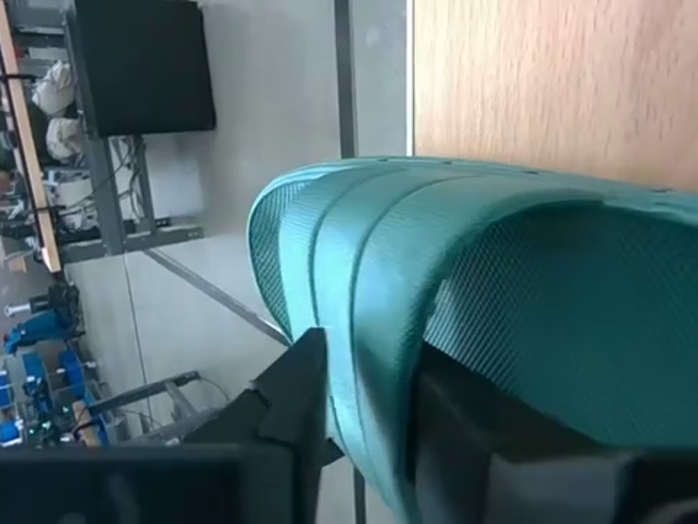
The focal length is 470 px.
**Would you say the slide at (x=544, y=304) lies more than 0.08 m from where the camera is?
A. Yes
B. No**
A

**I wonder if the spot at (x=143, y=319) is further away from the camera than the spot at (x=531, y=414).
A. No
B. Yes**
B

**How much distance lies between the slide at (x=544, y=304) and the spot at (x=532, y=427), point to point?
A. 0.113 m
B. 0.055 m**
B

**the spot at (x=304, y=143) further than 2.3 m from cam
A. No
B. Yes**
A

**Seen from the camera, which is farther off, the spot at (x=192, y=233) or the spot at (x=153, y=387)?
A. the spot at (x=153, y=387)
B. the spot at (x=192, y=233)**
A

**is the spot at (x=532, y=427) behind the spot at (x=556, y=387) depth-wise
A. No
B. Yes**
A

